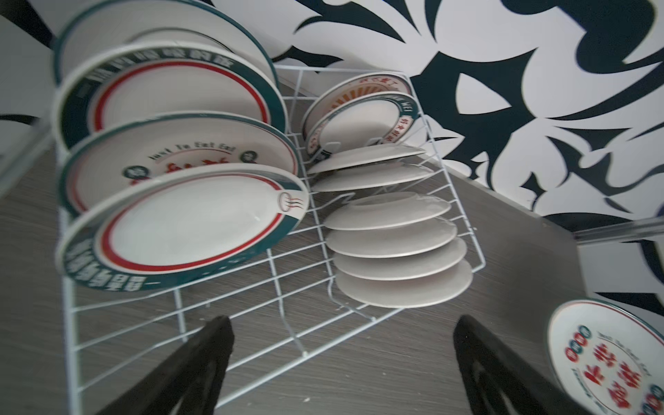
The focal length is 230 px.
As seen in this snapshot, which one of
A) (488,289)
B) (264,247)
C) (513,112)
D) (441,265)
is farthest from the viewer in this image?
(488,289)

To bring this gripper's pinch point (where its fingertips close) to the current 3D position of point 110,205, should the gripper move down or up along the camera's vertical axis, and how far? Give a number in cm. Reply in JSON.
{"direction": "up", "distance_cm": 4.7}

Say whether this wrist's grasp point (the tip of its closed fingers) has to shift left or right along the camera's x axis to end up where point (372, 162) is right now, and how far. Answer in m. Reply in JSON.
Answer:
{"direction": "right", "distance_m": 0.043}

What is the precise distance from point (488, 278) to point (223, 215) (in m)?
0.524

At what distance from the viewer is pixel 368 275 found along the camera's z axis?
0.249 m

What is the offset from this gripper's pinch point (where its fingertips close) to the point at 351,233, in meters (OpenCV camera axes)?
(0.016, -0.012, 0.186)

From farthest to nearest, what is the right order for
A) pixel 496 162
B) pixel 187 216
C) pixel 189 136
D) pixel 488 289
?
1. pixel 496 162
2. pixel 488 289
3. pixel 187 216
4. pixel 189 136

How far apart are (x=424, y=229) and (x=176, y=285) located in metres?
0.290

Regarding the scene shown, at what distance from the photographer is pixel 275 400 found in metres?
0.293

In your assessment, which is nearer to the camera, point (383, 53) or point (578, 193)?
point (383, 53)

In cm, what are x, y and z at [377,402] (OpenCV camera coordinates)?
(5.7, 27.6, 33.8)

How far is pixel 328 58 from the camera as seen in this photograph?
42.8 centimetres

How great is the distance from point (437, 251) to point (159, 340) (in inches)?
13.21

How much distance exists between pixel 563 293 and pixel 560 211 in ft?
0.678

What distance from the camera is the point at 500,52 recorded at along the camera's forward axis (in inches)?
14.34

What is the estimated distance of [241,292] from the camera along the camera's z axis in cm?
31.3

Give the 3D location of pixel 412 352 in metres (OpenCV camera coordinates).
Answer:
(0.122, 0.236, 0.381)

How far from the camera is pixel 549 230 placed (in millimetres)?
644

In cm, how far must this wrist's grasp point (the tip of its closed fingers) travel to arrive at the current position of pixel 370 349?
31.4

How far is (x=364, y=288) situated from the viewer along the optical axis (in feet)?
0.843

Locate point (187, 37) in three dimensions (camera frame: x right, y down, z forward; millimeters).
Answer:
(-135, -137, 208)

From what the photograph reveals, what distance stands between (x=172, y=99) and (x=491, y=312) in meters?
0.603

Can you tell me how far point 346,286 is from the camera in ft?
0.911

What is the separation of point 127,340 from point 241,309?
0.388 feet

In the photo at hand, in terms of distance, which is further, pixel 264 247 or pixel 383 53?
pixel 383 53

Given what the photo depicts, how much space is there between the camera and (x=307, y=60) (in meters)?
0.439

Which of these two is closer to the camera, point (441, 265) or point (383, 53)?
point (441, 265)
